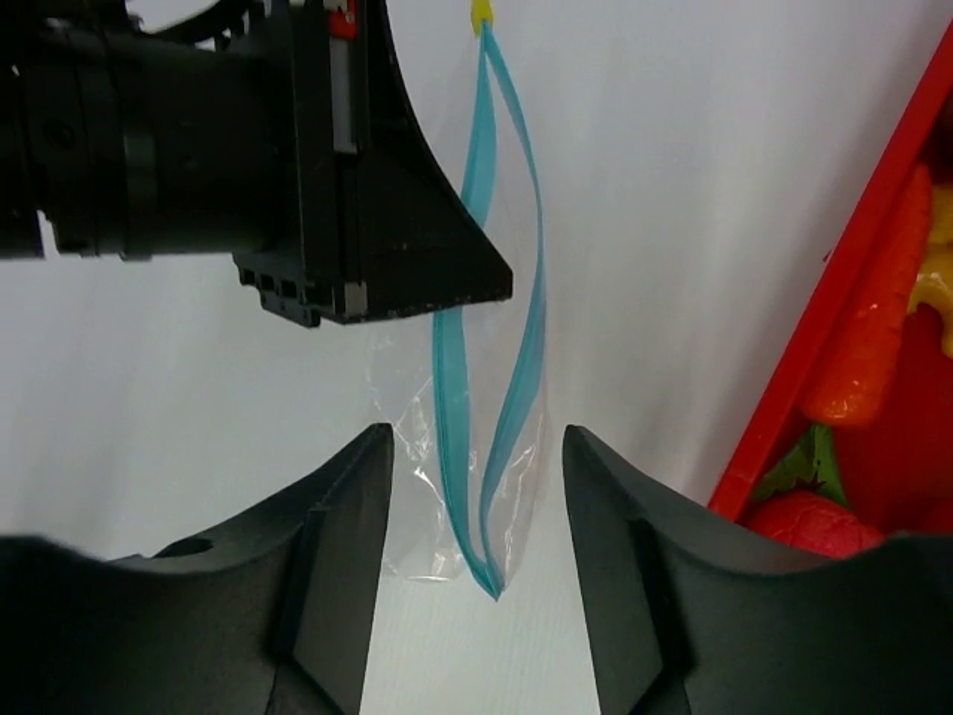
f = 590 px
how far till the fingertips are even with the red fruit @ (801, 520)
Options: 118 mm | 40 mm | 201 mm | 69 mm
-> 40 mm
How far ahead of the fingertips is the light blue zipper, measured along the gripper's pointing direction?
Options: 90 mm | 375 mm | 184 mm
-> 184 mm
fingertips to the carrot @ (852, 376), forward component along the tool axis only?
Options: 196 mm | 104 mm
-> 104 mm
Where does the light blue zipper sit laterally compared with the fingertips?
Options: left 37 mm | right 37 mm
-> right 37 mm
Relative to my fingertips, how far to the side is the carrot @ (852, 376)?
Options: right 192 mm | left 192 mm
-> right 192 mm
